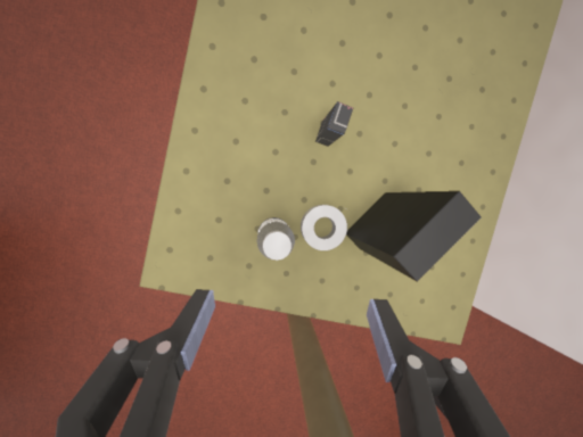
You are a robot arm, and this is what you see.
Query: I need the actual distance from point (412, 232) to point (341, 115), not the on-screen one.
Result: 14.8 cm
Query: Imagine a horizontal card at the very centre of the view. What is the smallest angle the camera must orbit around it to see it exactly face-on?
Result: 8 degrees
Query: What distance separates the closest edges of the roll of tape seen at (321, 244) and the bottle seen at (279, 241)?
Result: 1.7 cm
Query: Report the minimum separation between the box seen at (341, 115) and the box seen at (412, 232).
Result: 10.8 cm
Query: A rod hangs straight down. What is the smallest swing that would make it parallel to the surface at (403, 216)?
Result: 0 degrees
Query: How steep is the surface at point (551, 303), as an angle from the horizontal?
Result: 90 degrees
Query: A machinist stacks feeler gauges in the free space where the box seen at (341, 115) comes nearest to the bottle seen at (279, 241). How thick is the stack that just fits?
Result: 12.0 cm
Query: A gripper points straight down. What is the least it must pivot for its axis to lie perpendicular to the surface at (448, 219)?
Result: 0 degrees
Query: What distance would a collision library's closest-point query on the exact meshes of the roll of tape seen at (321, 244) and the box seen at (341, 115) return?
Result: 8.4 cm
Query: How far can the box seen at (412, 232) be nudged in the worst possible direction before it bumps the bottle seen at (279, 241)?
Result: 8.2 cm
